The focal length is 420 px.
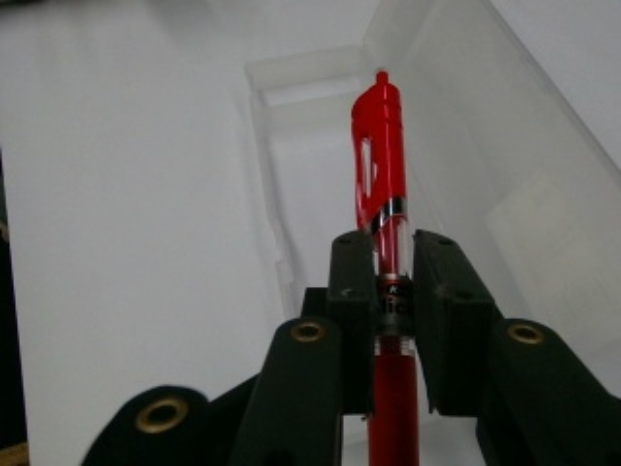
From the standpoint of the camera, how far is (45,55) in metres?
0.309

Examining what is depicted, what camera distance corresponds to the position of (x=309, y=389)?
0.057 metres

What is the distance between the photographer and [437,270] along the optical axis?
0.261ft

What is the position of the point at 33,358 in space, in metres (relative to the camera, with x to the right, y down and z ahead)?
(-0.118, 0.054, 0.191)

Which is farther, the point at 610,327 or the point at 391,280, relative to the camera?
the point at 610,327

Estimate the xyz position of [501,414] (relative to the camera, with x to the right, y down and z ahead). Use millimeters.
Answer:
(30, 28, 63)

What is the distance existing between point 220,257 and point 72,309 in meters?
0.069

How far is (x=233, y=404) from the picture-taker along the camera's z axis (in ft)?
0.215

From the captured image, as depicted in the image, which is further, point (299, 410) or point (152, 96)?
point (152, 96)

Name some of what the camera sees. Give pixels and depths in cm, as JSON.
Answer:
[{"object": "red pen", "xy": [381, 166], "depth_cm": 10.7}]

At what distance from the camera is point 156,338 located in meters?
0.189

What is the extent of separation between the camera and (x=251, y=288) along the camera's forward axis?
0.646ft

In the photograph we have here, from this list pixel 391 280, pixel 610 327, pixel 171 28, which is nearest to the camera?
pixel 391 280

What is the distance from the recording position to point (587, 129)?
0.705ft

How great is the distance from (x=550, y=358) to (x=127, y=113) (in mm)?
272

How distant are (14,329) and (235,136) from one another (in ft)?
0.495

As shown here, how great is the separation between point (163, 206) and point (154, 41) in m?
0.149

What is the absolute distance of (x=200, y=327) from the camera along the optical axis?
0.622 ft
